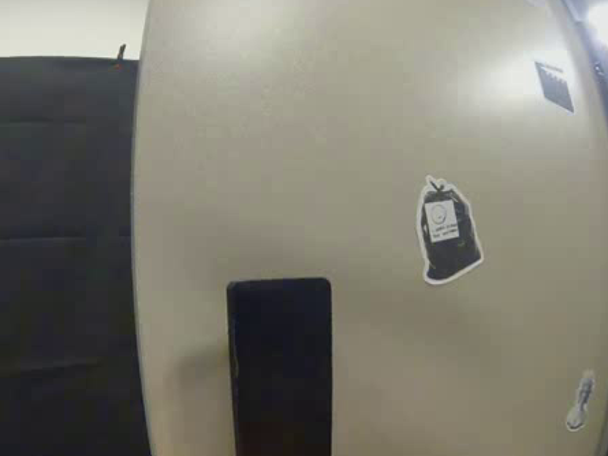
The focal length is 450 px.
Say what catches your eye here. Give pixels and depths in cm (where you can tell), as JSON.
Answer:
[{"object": "black handle", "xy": [279, 433], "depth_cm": 11.9}, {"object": "cabinet door", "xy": [365, 215]}]

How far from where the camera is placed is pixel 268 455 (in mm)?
116

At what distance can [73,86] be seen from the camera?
786 millimetres

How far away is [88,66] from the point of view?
80.6 centimetres

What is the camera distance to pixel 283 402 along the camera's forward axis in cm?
12.1
